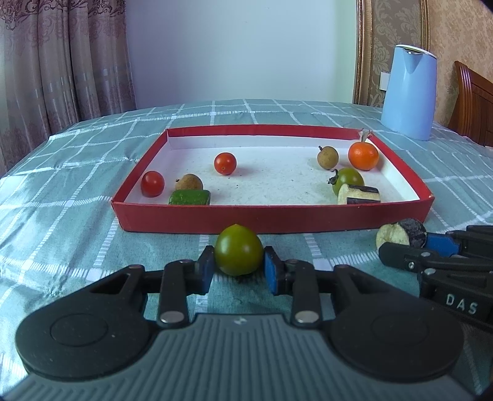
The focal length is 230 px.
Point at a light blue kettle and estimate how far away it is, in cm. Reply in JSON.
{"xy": [408, 112], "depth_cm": 41.7}
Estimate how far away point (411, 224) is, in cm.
14.6
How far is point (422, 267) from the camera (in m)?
0.108
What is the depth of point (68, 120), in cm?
73.0
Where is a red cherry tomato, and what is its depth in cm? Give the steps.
Position in the image: (225, 162)
Edges: (213, 163), (236, 163)
Size in pixels = 236 - 213 = 23 px
Actual size ~ 2.6 cm
Depth = focal length * actual size / size in pixels = 230 * 2.6 / 23 = 26.0 cm
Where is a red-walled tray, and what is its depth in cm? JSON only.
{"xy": [278, 190], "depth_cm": 24.6}
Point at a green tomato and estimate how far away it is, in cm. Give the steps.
Position in the image: (238, 250)
Edges: (239, 225), (239, 275)
Size in pixels = 275 - 225 = 50 px
Actual size ~ 3.3 cm
Depth = focal length * actual size / size in pixels = 230 * 3.3 / 50 = 15.2 cm
